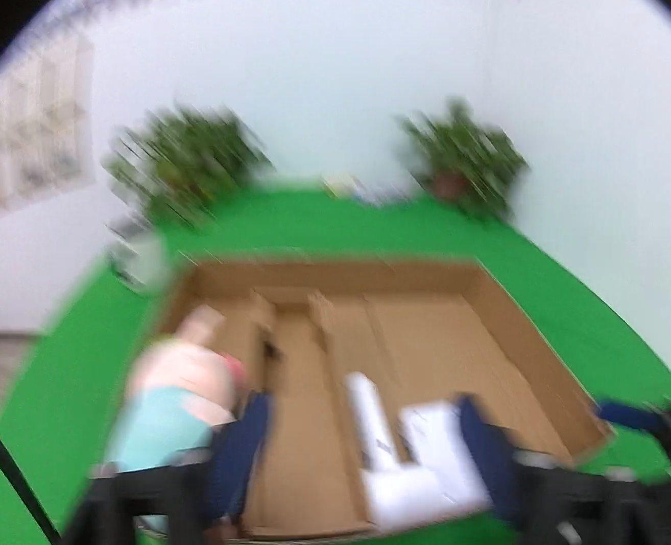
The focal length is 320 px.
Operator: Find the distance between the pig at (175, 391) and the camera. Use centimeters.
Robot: Roughly 18.9 centimeters
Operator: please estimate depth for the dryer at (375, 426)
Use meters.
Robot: Roughly 0.238 meters
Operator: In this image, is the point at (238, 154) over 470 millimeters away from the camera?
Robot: Yes
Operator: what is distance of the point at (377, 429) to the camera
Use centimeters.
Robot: Roughly 23.5 centimeters
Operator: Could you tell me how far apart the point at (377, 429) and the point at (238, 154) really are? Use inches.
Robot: Roughly 34.7 inches
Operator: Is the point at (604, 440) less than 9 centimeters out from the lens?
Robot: No
